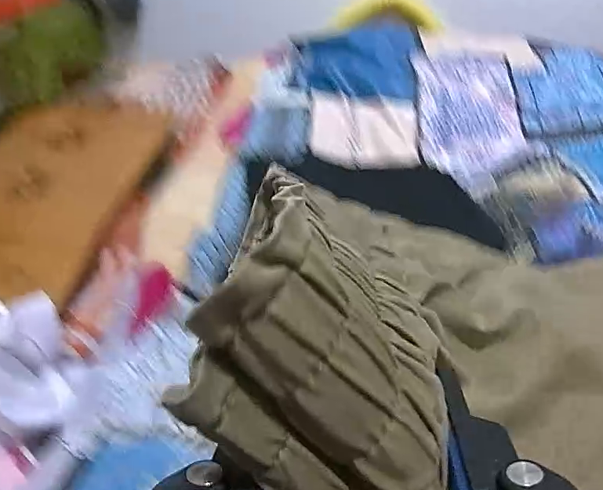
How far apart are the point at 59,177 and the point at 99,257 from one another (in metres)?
0.163

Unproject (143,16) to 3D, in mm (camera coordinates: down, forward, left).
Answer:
(-802, 1511, 581)

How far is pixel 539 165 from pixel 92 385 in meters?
0.506

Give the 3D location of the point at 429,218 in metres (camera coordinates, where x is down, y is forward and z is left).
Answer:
(-0.028, 0.490, -0.133)

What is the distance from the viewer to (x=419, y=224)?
486mm

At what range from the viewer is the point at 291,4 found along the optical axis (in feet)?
4.727

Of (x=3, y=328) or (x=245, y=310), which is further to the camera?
(x=3, y=328)

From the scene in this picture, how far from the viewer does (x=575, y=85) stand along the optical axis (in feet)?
2.189

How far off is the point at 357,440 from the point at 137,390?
0.307m

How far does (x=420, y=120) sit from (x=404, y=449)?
2.145ft

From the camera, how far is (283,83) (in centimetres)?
73.0

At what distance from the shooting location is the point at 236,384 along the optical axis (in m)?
0.077

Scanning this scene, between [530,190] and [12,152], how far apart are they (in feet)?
2.489

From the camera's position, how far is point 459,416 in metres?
0.091

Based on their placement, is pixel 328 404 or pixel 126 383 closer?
pixel 328 404

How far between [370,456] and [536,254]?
0.310m

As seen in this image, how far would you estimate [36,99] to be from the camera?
124.8 centimetres

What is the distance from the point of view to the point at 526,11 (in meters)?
1.322

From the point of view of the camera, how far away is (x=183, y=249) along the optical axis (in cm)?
44.5

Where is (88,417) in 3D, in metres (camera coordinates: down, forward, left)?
(0.127, 0.325, 0.165)

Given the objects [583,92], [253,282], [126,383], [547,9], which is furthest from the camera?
[547,9]

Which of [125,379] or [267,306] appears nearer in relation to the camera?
[267,306]

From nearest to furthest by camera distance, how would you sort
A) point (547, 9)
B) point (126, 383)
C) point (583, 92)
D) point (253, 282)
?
point (253, 282) < point (126, 383) < point (583, 92) < point (547, 9)
